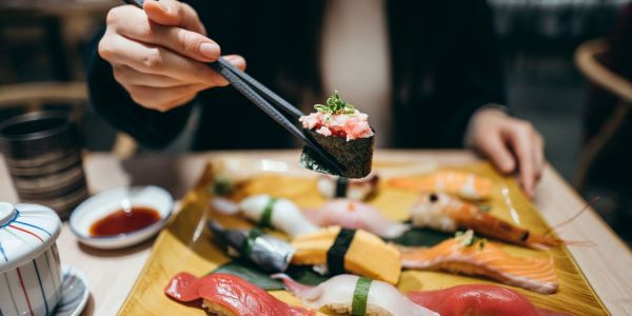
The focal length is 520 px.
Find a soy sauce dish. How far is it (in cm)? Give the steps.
Position in the image: (121, 216)
Opposite edges: (71, 230), (173, 203)
Size in pixels = √((173 - 71)² + (230 - 203)²) = 106 px
True size ≈ 7.3 cm
Depth = focal length · true size / size in pixels = 520 · 7.3 / 106 = 35.8 cm
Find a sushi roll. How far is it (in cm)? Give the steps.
Position in the image: (338, 138)
Opposite edges: (320, 104), (359, 177)
Size in pixels = √((359 - 320)² + (177 - 104)²) = 83 px
True size ≈ 4.5 cm
Depth = focal length · true size / size in pixels = 520 · 4.5 / 83 = 28.2 cm
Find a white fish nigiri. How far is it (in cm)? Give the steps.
Position in the image: (356, 218)
Opposite edges: (305, 212), (409, 229)
Size in pixels = √((409 - 305)² + (229 - 212)²) = 105 px
True size ≈ 7.5 cm
Depth = focal length · true size / size in pixels = 520 · 7.5 / 105 = 37.1 cm
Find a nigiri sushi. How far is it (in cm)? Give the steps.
Position in the image: (485, 262)
Opposite edges: (400, 250), (556, 277)
Size in pixels = √((556 - 400)² + (277 - 250)²) = 158 px
True size ≈ 9.8 cm
Depth = focal length · true size / size in pixels = 520 · 9.8 / 158 = 32.3 cm
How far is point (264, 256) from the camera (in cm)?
32.8
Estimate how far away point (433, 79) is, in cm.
54.6
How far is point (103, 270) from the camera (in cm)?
32.5
